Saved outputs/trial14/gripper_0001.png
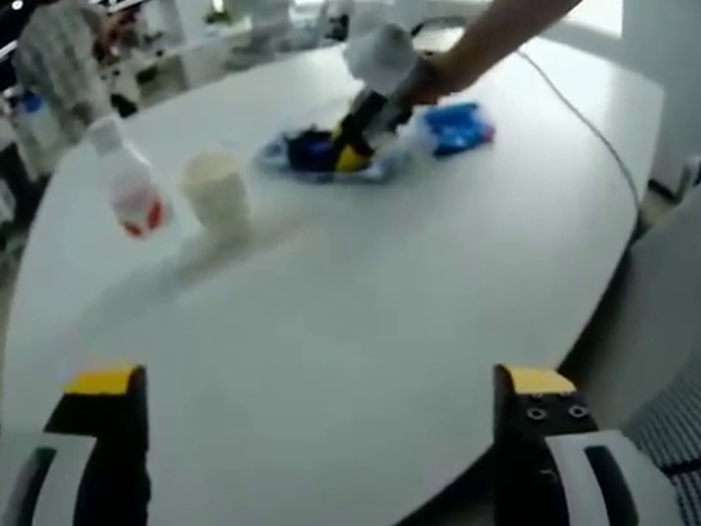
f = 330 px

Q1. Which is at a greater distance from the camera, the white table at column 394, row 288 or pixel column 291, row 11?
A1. pixel column 291, row 11

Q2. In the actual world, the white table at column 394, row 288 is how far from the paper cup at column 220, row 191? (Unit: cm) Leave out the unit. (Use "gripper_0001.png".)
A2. 18.5

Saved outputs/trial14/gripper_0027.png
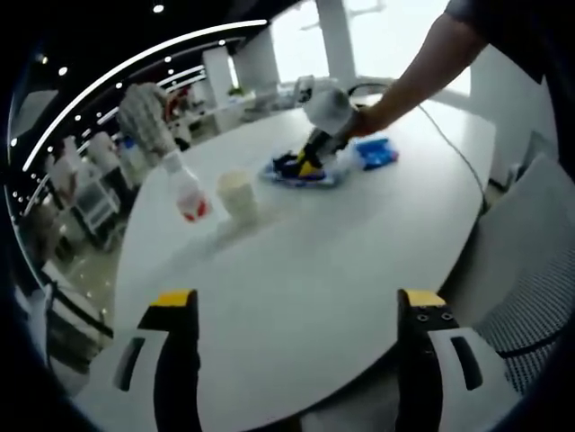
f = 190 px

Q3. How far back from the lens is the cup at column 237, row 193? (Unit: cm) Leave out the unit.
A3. 30.7

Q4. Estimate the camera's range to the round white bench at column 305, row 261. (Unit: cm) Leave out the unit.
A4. 27.1

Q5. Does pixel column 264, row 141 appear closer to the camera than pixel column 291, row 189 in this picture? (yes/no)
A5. No.

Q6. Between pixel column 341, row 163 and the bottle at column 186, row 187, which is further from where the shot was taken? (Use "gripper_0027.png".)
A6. pixel column 341, row 163

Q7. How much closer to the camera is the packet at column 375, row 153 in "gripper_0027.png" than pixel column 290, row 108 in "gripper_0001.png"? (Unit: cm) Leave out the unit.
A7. 16.0

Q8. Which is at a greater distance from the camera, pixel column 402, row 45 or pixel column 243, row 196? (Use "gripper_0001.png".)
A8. pixel column 243, row 196

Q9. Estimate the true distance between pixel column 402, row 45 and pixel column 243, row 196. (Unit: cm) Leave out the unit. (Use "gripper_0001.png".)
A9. 22.2

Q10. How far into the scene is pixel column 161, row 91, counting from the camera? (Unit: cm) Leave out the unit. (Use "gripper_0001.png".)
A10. 370.4

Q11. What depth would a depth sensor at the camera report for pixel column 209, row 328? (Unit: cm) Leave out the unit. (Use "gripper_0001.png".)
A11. 26.6

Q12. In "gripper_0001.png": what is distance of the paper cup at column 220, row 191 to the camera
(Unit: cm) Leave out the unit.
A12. 28.9

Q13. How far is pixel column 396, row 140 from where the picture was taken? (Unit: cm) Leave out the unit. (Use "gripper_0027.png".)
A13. 54.5

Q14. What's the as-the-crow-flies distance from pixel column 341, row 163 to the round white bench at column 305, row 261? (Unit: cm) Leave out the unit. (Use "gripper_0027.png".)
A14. 27.7

